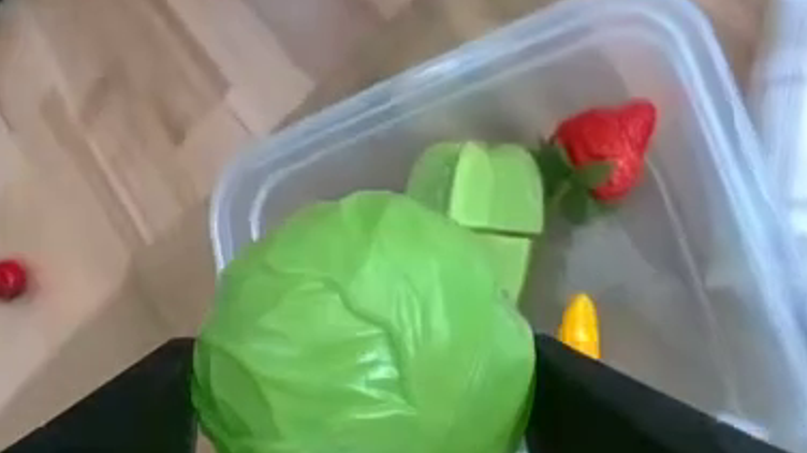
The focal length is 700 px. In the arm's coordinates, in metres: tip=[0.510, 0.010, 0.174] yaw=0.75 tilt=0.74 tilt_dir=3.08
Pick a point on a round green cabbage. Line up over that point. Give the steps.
Round green cabbage: at (365, 346)
Spot straight below the gripper: (368, 367)
Offset right in the image ≈ 0.010 m
Offset up in the image ≈ 0.003 m
Image right, in the arm's axes = (cos(yaw), sin(yaw)) = (cos(0.75), sin(0.75)) = (0.732, 0.682)
Image up, in the arm's axes = (-sin(yaw), cos(yaw)) = (-0.682, 0.732)
Move = offset right × image right + offset up × image up = 0.010 × (0.732, 0.682) + 0.003 × (-0.682, 0.732) = (0.005, 0.009) m
Goal = tip + move = (0.510, 0.010) + (0.005, 0.009) = (0.515, 0.019) m
Distance to move = √(0.005² + 0.009²) = 0.010 m
Already lined up (within 0.02 m)? 0.010 < 0.02, so yes
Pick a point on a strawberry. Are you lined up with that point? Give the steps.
Strawberry: at (595, 149)
Spot straight below the gripper: (368, 367)
Offset right in the image ≈ 0.015 m
Offset up in the image ≈ 0.068 m
Image right, in the arm's axes = (cos(yaw), sin(yaw)) = (cos(0.75), sin(0.75)) = (0.732, 0.682)
Image up, in the arm's axes = (-sin(yaw), cos(yaw)) = (-0.682, 0.732)
Move = offset right × image right + offset up × image up = 0.015 × (0.732, 0.682) + 0.068 × (-0.682, 0.732) = (-0.035, 0.060) m
Goal = tip + move = (0.510, 0.010) + (-0.035, 0.060) = (0.475, 0.070) m
Distance to move = √((-0.035)² + 0.060²) = 0.069 m
Lined up (within 0.02 m)? 0.069 ≥ 0.02, so no
